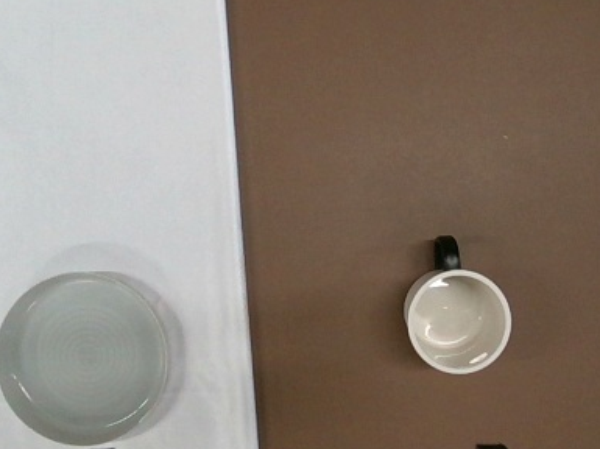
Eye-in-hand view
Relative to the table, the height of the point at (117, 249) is 0 centimetres.
